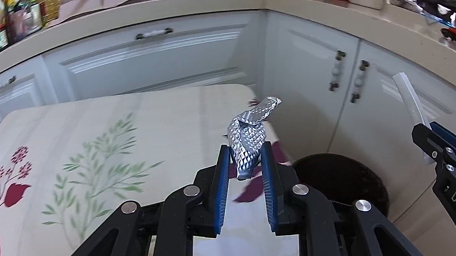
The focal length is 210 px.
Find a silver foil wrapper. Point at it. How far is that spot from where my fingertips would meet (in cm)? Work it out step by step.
Where the fingertips would meet: at (244, 153), depth ≈ 13.1 cm
Silver foil wrapper: at (246, 135), depth ≈ 13.0 cm
Ahead = object depth − fingertip depth = 13.0 − 13.1 = -0.1 cm
Right of the fingertips ≈ 0.1 cm
Down from the fingertips ≈ -1.2 cm
Straight-line distance = √(ahead² + right² + down²) = √((-0.1)² + 0.1² + (-1.2)²) = 1.2 cm
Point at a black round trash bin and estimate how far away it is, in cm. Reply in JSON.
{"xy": [346, 181], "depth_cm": 49.2}
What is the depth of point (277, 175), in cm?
8.7
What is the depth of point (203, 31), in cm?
65.6
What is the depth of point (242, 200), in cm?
21.5
